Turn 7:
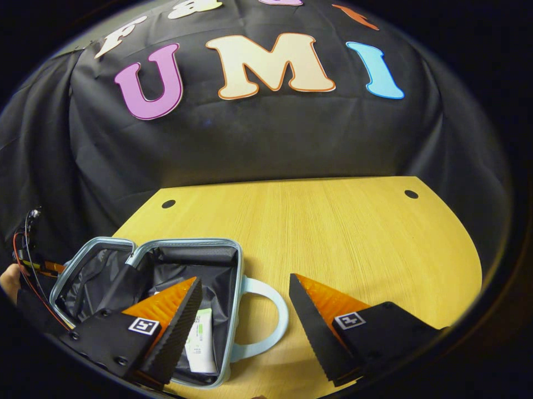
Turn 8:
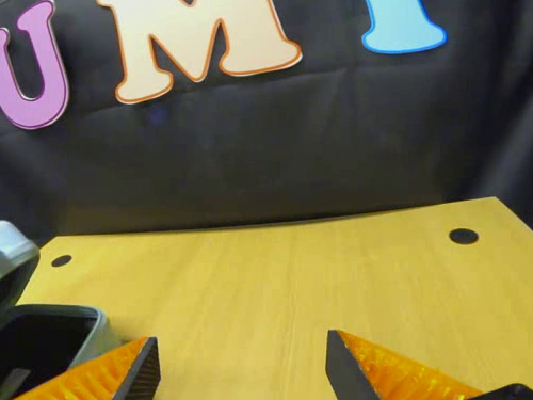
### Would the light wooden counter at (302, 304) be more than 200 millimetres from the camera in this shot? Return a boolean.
True

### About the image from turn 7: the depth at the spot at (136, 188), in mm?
Around 583 millimetres.

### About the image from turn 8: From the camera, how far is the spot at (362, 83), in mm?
Around 574 millimetres.

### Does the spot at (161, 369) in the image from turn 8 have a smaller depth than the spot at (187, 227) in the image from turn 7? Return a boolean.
True

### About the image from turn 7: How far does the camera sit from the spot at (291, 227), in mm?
Around 412 millimetres.

